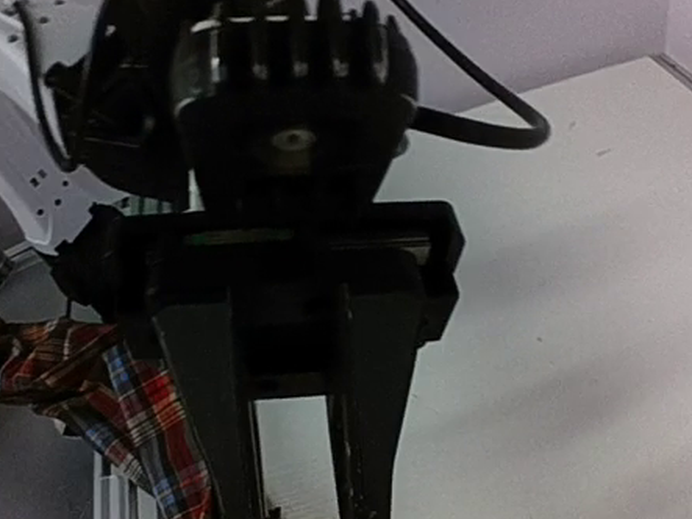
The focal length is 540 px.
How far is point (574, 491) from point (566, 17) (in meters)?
0.57

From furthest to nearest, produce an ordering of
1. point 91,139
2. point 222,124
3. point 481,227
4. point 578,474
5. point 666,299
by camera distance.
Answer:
point 481,227
point 666,299
point 578,474
point 91,139
point 222,124

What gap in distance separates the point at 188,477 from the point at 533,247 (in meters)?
0.38

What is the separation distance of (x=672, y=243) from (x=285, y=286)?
47.4cm

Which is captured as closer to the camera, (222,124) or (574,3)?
(222,124)

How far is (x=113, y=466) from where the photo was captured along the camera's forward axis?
1.498 feet

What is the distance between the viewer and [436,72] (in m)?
0.65

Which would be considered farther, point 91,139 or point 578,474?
point 578,474

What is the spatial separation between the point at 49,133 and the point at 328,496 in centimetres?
33.1

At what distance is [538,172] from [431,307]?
46.3cm

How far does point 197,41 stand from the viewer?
0.07 meters

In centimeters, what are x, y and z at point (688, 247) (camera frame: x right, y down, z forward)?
(33.6, -1.2, 45.6)

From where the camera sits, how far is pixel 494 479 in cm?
37.8

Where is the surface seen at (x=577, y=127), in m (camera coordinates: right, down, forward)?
(0.282, -0.159, 0.601)

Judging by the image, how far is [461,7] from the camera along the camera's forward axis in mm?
593

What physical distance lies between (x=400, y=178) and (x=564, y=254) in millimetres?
213

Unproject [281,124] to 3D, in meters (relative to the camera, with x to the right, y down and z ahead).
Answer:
(-0.010, -0.020, 0.079)

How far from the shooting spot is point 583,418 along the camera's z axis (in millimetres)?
388

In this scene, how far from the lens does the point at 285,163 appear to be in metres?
0.09

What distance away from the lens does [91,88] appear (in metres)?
0.21

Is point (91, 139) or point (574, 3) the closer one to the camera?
point (91, 139)

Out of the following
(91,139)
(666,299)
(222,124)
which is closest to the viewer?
(222,124)

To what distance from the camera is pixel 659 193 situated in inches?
19.98
